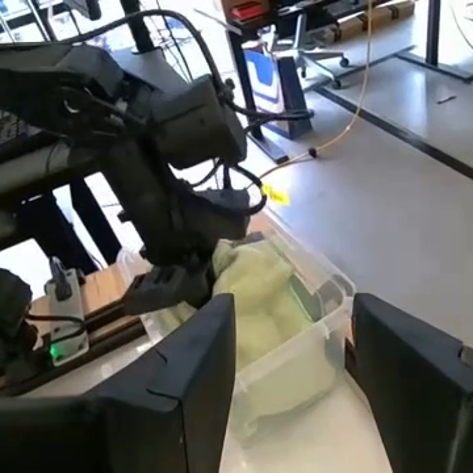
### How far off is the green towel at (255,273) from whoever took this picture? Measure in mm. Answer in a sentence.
Looking through the camera, the green towel at (255,273) is about 442 millimeters away.

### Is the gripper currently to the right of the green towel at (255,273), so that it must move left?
Yes

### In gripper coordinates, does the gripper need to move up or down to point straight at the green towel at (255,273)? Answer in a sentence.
For pointing at the green towel at (255,273), the required vertical shift in the gripper frame is down.

